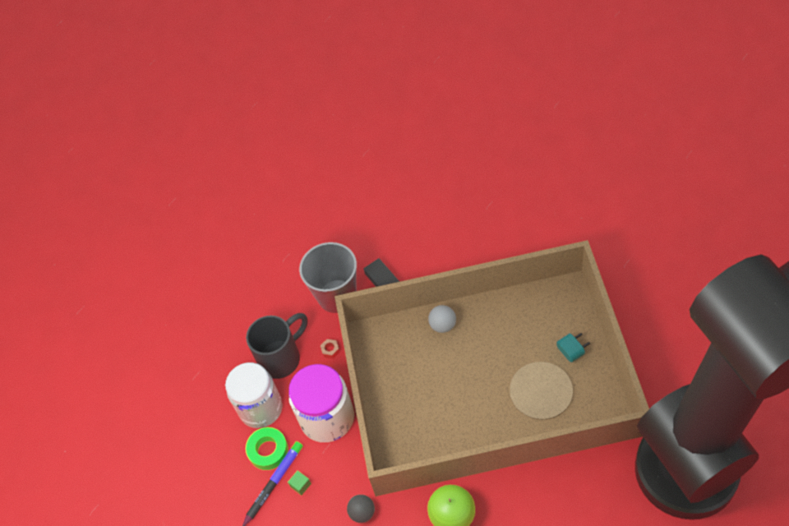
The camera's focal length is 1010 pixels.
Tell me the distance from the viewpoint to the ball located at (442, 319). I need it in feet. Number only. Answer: 5.1
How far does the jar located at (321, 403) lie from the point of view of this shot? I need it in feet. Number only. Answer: 4.7
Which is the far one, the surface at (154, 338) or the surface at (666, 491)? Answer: surface at (154, 338)
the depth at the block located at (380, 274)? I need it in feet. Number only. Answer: 5.3
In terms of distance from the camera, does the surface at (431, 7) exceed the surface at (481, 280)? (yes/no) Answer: yes
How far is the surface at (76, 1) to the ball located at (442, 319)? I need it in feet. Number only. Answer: 3.6
